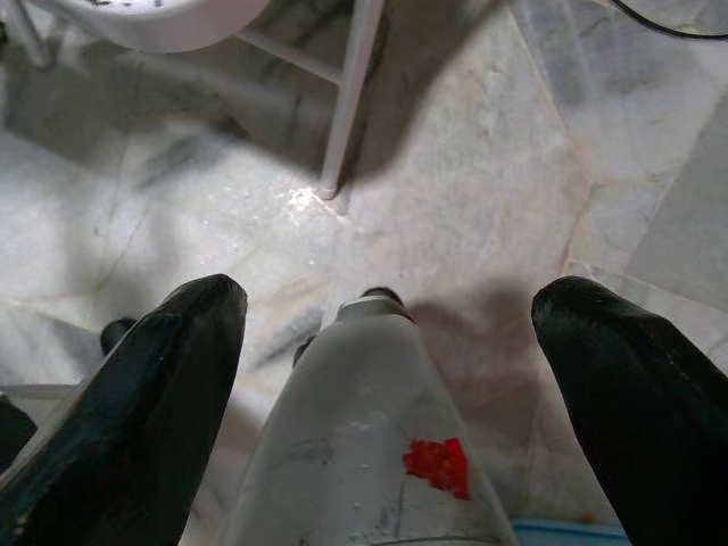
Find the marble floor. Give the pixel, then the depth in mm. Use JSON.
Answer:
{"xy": [478, 170], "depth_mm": 587}

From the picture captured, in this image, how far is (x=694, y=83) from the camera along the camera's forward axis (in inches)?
22.87

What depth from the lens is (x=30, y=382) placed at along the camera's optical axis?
0.611m

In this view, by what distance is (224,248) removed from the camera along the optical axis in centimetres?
59.9

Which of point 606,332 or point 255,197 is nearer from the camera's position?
point 606,332

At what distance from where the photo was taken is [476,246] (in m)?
0.593

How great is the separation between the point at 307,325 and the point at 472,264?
0.751 ft

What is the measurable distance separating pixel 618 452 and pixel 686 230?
0.641 m

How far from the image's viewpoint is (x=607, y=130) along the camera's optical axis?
58.4cm

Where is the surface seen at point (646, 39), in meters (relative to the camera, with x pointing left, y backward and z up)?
(-0.354, -0.578, 0.287)

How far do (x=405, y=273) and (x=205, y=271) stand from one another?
26.1 centimetres

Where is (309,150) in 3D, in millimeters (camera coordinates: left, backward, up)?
(71, -587, 149)

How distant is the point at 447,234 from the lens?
1.945 ft

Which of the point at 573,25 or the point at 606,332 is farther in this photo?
the point at 573,25

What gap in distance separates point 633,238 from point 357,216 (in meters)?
0.355

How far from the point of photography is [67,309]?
605mm

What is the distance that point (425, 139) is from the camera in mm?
586
